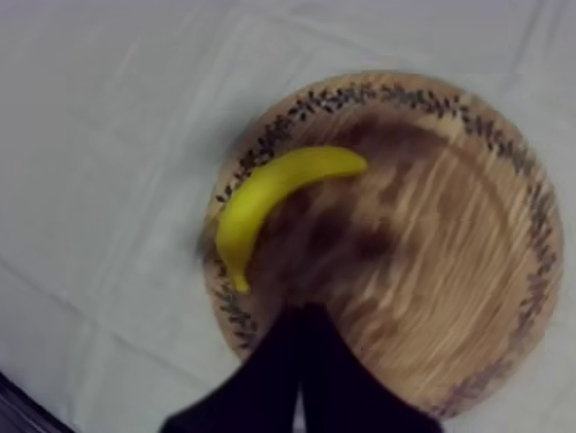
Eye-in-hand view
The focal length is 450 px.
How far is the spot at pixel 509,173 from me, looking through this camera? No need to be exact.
346 mm.

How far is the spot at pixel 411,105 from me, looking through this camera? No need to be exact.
366 mm.

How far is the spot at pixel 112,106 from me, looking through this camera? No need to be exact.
424 mm.

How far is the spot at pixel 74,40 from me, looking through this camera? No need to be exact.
441 mm.

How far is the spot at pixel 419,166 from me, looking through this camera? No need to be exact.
367 mm.

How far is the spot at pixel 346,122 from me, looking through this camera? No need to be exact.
376 mm.

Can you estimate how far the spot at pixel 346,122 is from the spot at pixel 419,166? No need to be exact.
72 mm.

